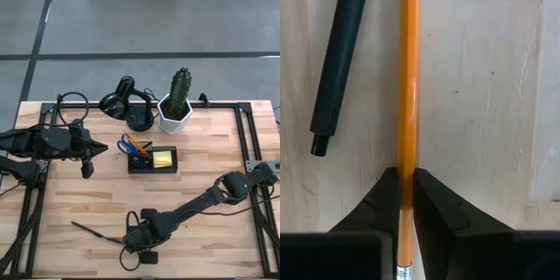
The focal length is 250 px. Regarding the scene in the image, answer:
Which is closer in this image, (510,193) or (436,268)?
(436,268)

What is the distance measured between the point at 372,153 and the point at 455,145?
32 mm

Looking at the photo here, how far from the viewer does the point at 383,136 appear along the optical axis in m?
0.096

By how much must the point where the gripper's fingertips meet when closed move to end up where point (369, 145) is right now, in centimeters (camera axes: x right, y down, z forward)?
(-1.5, -1.5, -1.4)

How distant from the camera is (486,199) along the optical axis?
0.341 feet

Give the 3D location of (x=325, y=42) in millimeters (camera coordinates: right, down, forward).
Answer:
(-34, -35, 87)

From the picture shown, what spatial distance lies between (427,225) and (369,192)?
2.1 centimetres

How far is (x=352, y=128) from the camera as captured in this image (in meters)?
0.094

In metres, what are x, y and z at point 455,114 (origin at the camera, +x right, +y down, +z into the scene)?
(0.013, -0.009, 0.096)

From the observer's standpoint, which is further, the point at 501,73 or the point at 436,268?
the point at 501,73

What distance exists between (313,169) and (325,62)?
4.2cm

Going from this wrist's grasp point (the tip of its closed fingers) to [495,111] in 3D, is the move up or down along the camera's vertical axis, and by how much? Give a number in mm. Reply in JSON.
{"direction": "up", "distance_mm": 28}

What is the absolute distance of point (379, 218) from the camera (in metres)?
0.064

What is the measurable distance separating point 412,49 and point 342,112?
1.35 inches

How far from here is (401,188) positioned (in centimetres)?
9.6

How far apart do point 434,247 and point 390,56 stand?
6.5 cm

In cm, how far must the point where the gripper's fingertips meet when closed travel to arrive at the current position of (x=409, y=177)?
1.3

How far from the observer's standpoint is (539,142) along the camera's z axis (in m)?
0.101

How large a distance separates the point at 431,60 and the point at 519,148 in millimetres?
47

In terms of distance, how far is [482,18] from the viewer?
9.1 cm

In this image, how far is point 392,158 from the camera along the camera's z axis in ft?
0.321

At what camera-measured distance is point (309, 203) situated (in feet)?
0.322

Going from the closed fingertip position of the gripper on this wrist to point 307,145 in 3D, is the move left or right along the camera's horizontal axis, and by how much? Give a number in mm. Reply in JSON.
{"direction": "left", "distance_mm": 39}

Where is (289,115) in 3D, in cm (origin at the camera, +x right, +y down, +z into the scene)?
(-5.0, -0.9, 9.1)
